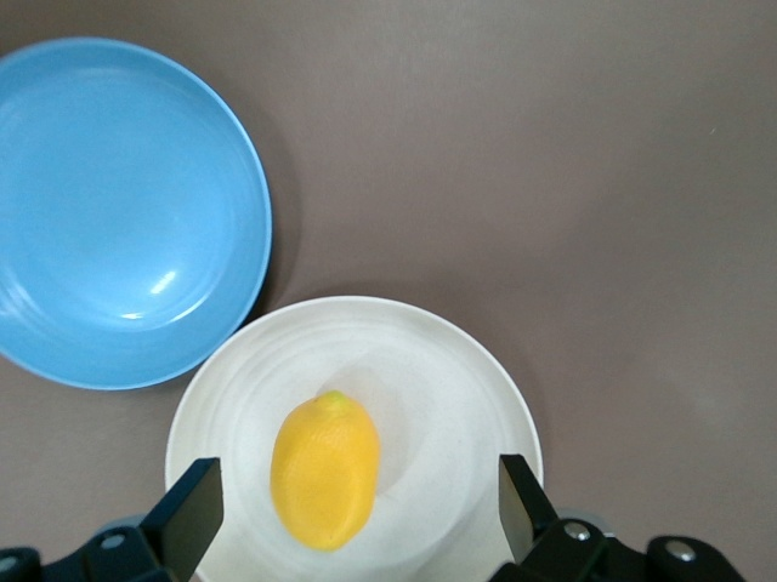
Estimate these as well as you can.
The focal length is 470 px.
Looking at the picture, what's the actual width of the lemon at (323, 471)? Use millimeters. 57mm
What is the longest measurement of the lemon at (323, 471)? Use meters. 0.079m
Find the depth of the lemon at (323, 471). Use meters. 0.237m
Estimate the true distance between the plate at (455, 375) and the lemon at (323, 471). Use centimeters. 10.0cm
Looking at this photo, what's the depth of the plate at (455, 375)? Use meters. 0.292m
